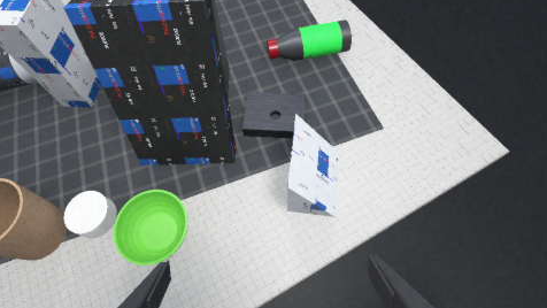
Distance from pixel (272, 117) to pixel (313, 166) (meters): 0.114
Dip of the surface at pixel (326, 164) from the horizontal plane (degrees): 56
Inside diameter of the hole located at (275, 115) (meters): 0.015
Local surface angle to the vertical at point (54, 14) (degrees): 0
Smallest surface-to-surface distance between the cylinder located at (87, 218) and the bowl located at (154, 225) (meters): 0.019
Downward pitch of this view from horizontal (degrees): 64
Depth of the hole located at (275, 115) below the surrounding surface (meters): 0.010
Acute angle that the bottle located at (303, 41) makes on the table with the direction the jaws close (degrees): 8
